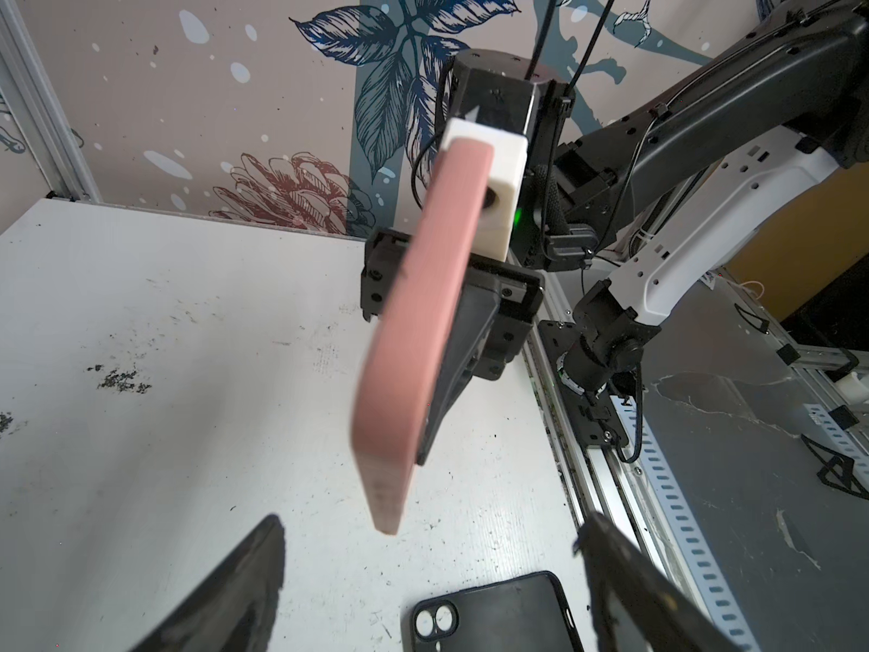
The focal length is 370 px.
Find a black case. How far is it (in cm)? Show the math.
Pixel: (512, 614)
Edge pixels: (411, 611), (570, 611)
Span in pixels = 570 − 411 = 159 px
True span ≈ 15.0 cm
Distance from the camera = focal length × true span / span in pixels = 370 × 15.0 / 159 = 34.9 cm
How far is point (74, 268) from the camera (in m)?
0.466
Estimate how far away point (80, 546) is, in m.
0.297
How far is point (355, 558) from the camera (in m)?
0.334
